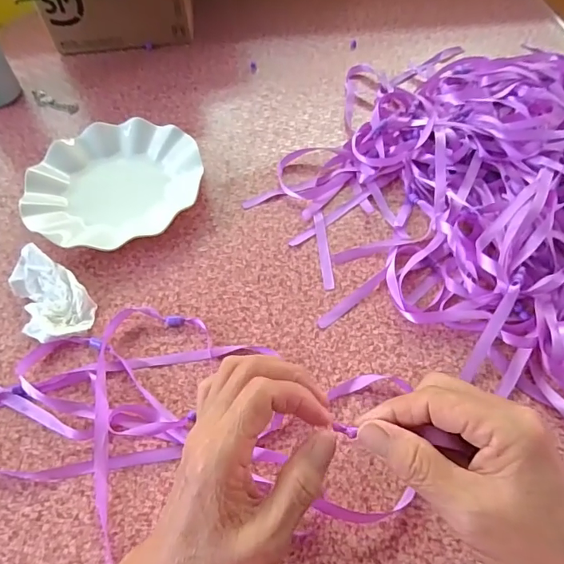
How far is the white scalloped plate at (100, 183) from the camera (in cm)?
49.2
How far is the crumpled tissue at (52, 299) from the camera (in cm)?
41.5
